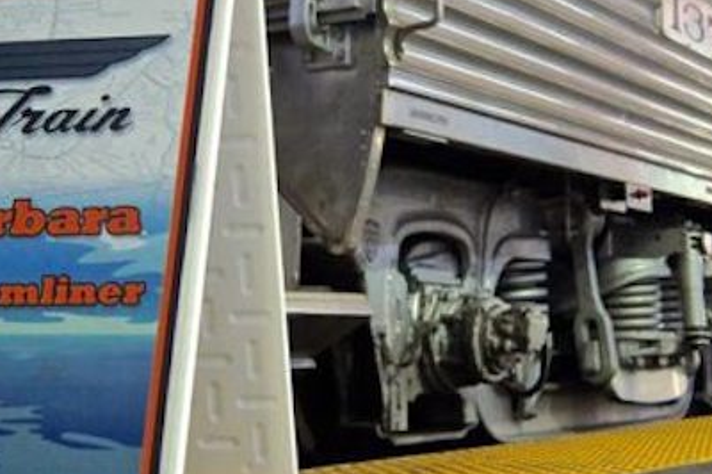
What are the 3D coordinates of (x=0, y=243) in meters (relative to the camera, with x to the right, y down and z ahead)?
(-0.49, 0.01, 1.84)

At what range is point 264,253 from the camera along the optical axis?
6.85 feet

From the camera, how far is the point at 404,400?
3.64 m

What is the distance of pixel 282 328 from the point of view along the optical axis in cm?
209

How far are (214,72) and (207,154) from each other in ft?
0.42

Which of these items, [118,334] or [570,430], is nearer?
[118,334]

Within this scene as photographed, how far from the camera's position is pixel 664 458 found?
367 cm

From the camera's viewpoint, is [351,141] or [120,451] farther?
[351,141]

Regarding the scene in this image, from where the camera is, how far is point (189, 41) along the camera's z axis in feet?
6.27

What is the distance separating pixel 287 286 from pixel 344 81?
51 cm

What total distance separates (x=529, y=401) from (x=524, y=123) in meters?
1.04

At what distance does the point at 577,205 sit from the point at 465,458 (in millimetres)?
1196

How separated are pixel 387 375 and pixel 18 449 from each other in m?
1.88

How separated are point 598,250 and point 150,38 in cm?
317

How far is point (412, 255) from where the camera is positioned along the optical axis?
3896 millimetres

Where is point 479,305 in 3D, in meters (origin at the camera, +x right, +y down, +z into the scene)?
(0.35, 0.19, 3.72)

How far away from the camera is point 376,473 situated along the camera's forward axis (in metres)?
3.28

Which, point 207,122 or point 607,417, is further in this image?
point 607,417

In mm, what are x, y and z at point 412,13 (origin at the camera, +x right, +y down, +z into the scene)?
(137, -547, 3181)

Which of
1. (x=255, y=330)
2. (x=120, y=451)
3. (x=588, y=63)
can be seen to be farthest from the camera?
(x=588, y=63)

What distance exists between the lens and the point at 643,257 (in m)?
4.92

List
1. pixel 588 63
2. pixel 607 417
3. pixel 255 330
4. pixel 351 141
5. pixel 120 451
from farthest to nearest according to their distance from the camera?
pixel 607 417, pixel 588 63, pixel 351 141, pixel 255 330, pixel 120 451

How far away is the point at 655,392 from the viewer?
4.97 meters
